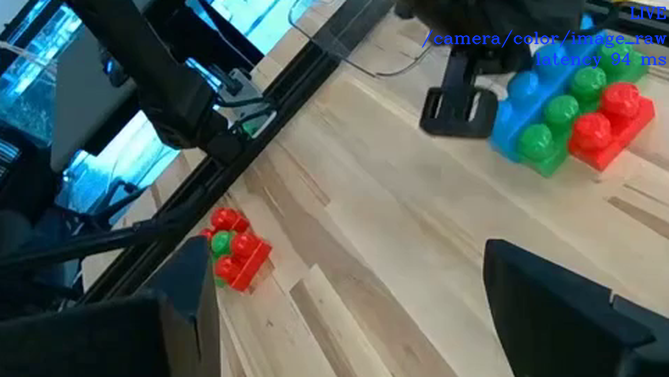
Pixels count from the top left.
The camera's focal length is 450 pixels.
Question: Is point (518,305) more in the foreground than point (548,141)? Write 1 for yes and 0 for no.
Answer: 1

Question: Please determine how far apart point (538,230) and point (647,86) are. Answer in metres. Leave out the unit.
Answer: 0.151

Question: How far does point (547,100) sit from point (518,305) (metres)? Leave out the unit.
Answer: 0.332

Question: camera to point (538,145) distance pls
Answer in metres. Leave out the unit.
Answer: 0.355

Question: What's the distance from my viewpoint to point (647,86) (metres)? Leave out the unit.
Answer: 0.356

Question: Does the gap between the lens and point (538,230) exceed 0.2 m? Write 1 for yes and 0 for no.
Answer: 1

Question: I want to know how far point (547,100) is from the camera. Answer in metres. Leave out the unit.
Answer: 0.369

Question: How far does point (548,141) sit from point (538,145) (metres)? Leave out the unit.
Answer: 0.009

